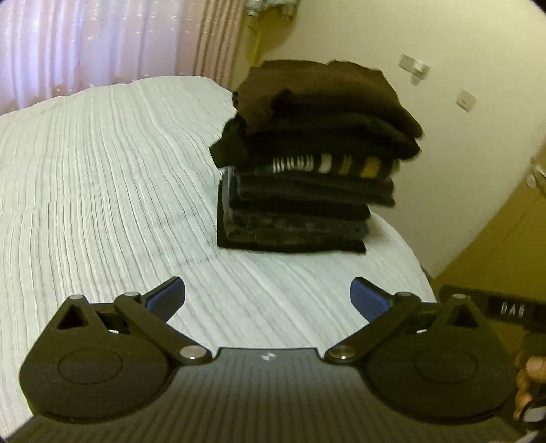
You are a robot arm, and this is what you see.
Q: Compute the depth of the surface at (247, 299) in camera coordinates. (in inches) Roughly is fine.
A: 18 in
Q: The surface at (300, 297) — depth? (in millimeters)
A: 474 mm
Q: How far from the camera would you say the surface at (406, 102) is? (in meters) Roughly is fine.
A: 1.23 m
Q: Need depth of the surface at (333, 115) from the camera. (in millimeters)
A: 316 mm
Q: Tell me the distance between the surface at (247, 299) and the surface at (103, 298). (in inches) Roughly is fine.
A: 11 in
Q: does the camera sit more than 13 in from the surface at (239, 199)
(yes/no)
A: Yes
